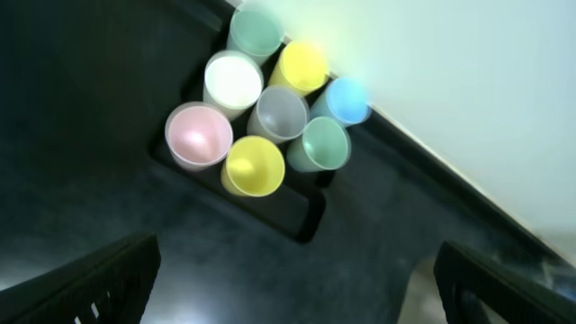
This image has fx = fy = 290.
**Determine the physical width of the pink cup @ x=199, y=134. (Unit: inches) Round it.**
Roughly 3 inches

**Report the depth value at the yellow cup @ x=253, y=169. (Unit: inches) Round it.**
Roughly 17 inches

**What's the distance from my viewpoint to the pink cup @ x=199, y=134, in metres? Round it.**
Roughly 0.39 metres

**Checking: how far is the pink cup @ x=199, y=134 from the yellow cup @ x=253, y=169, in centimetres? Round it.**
Roughly 9 centimetres

